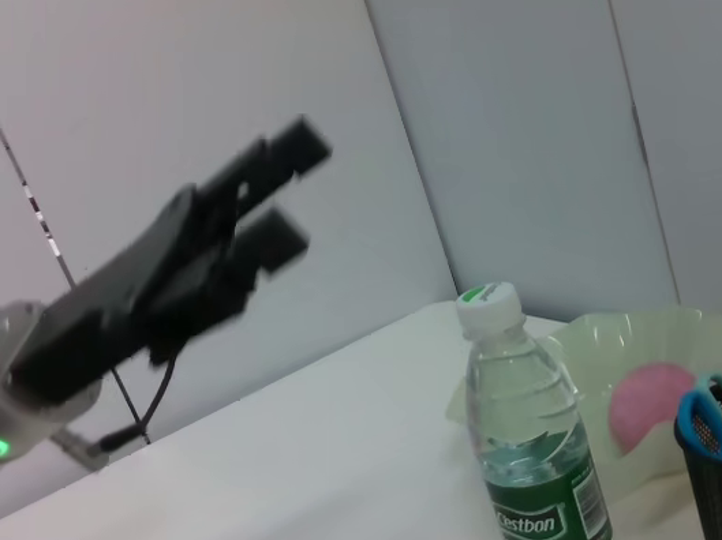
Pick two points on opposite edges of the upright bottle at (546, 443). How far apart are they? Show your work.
Actual size ≈ 5.8 cm
Edges: (477, 461), (585, 433)
Size in the image = √((585 − 477)² + (461 − 433)²) = 112 px
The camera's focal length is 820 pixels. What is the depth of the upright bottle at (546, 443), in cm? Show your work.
Distance from the camera = focal length × actual size ÷ size in the image = 820 × 5.8 ÷ 112 = 42.5 cm
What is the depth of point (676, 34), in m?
0.587
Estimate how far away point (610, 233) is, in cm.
74.4
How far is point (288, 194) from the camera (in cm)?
92.0
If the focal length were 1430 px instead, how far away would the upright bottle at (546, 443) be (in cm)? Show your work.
Distance from the camera = focal length × actual size ÷ size in the image = 1430 × 5.8 ÷ 112 = 74.1 cm
